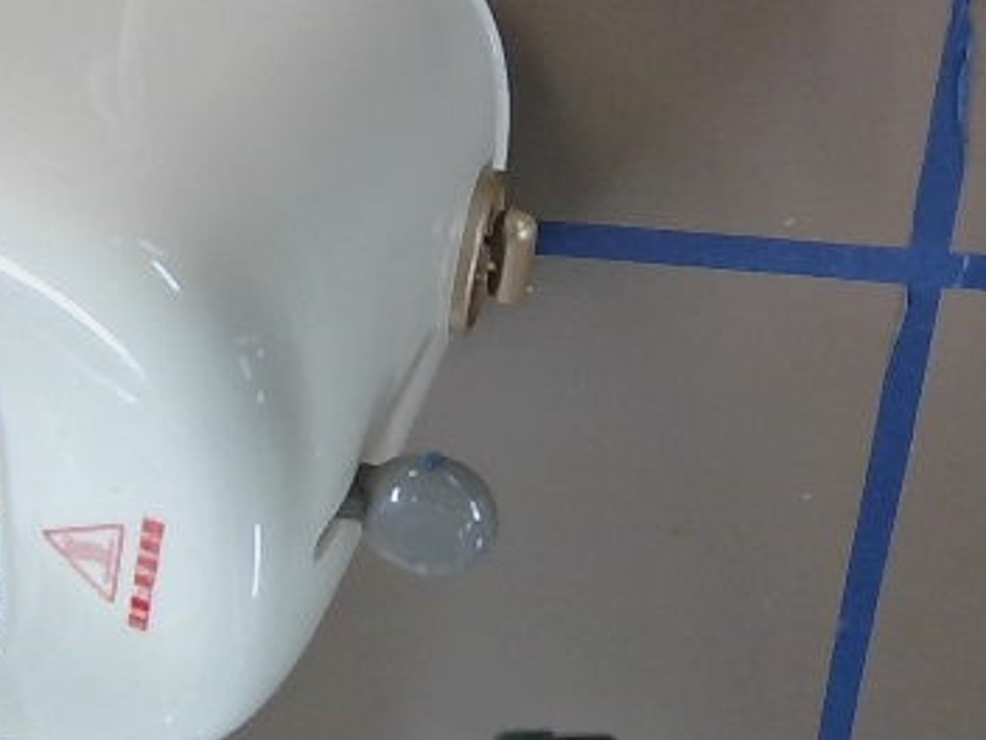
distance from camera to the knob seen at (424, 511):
9 in
